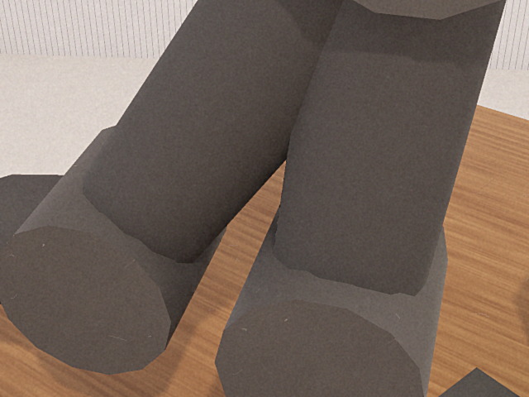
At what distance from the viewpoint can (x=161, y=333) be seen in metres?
0.461

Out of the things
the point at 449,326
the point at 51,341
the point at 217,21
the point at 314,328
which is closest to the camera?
the point at 217,21

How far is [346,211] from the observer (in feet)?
1.237

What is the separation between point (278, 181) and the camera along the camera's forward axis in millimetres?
851

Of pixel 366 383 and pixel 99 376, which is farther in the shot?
pixel 99 376

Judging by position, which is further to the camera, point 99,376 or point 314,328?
point 99,376

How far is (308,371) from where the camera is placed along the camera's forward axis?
0.413 m

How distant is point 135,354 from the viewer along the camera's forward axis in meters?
0.476

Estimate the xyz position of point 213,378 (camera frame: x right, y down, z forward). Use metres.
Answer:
(-0.037, 0.131, 0.638)

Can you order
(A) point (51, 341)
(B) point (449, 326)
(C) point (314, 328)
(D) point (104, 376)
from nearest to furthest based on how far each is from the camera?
1. (C) point (314, 328)
2. (A) point (51, 341)
3. (D) point (104, 376)
4. (B) point (449, 326)

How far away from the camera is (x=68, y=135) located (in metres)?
2.513

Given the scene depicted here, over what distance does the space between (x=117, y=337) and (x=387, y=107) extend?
0.212m

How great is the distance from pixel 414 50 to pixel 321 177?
7.3 centimetres

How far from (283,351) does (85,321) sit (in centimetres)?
12.2

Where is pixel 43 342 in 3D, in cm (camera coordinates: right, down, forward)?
(-12.4, 8.1, 49.1)

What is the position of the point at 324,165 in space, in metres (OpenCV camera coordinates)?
(0.025, -0.014, 0.372)

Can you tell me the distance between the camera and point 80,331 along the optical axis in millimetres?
477

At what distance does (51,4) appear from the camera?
2.845 m

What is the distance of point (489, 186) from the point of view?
84.2 centimetres

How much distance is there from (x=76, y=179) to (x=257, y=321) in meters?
0.141

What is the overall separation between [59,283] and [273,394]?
0.127 meters

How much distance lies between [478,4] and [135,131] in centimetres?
18.5
